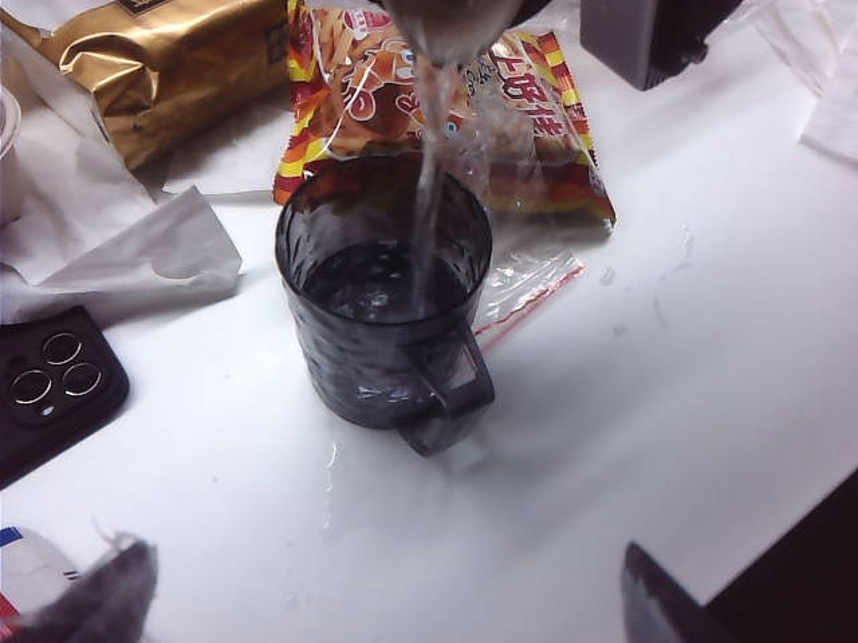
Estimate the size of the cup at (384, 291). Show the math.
True span ≈ 11.5 cm
Opposite edges: (382, 157), (387, 428)
Span in the image = sqrt((387 - 382)^2 + (428 - 157)^2) = 271 px
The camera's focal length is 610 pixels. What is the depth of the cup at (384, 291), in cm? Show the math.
Depth = focal length * true span / span in the image = 610 * 11.5 / 271 = 25.9 cm
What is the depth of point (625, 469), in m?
0.277
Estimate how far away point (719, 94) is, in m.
0.419
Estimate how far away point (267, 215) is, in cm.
33.4
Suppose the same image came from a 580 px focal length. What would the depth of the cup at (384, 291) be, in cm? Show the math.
Depth = focal length * true span / span in the image = 580 * 11.5 / 271 = 24.6 cm
